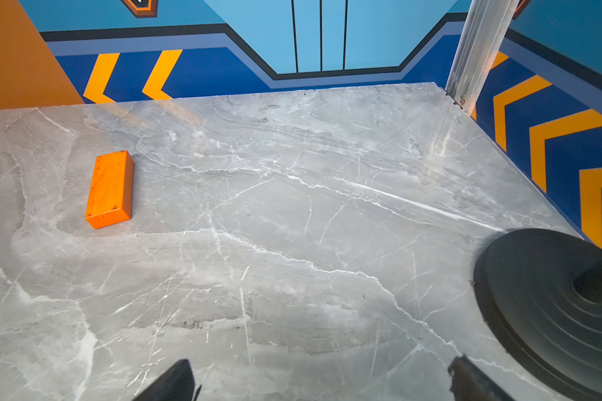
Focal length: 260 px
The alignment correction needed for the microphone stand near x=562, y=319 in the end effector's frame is 0.145 m right and 0.031 m down.
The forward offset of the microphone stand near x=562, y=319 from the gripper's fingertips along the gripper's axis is 0.057 m.
